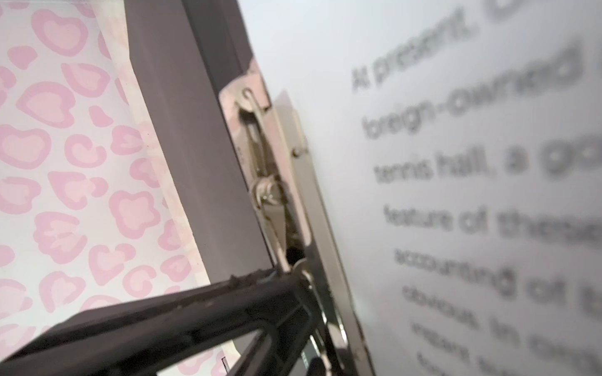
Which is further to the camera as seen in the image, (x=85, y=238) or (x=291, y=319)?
(x=85, y=238)

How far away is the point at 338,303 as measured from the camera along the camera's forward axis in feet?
0.26

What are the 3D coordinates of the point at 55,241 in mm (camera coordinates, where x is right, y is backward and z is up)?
(-437, -538, -93)

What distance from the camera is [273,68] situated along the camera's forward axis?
7.1 centimetres

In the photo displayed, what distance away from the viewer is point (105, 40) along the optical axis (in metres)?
0.56

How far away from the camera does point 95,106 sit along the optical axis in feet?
1.92

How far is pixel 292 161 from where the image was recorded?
0.254 ft

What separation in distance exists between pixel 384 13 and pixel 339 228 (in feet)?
0.16

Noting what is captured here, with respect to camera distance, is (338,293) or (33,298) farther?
(33,298)

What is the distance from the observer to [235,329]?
7.7 centimetres

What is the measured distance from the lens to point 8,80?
20.88 inches

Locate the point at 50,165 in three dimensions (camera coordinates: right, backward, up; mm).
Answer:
(-440, -545, 34)

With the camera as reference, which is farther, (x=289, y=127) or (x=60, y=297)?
(x=60, y=297)

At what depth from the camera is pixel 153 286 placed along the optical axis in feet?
2.01

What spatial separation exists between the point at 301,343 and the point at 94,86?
2.208 feet

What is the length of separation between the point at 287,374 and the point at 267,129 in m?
0.07

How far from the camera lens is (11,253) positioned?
510 millimetres

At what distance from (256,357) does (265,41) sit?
0.08 meters

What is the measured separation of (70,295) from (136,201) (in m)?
0.19

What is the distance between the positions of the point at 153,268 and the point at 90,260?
0.348 feet

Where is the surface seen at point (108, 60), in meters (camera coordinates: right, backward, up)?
(-0.367, -0.599, 0.227)
